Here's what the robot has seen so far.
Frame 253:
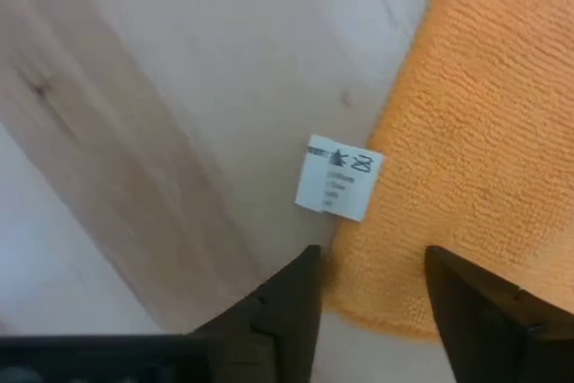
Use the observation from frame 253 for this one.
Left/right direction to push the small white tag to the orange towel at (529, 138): right.
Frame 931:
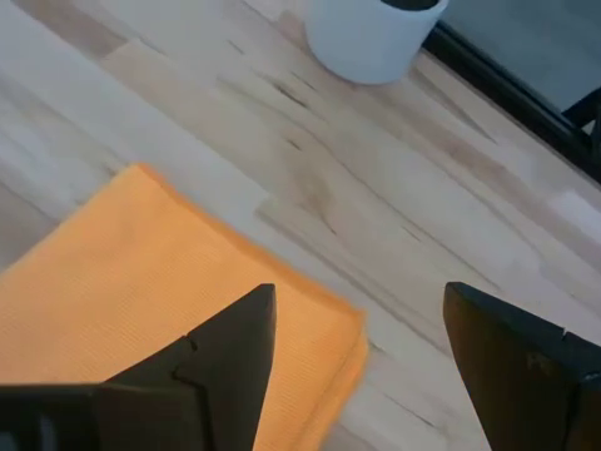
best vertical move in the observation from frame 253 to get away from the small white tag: down
